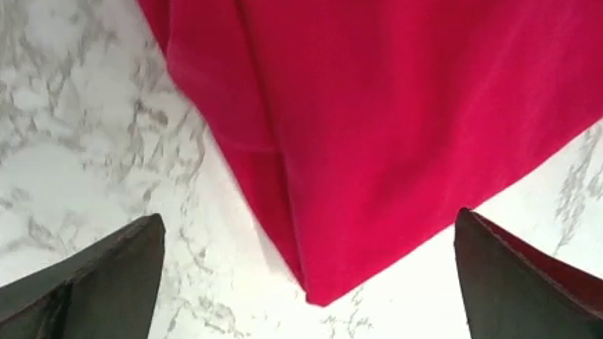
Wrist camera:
**Question:** Could you estimate how far the crimson cloth @ x=393, y=11 is from the camera? A rough figure will do.
**Answer:** About 18 centimetres from the camera.

**Question:** Should the jaws be shifted right to match up with the crimson cloth @ x=393, y=11?
**Answer:** Yes

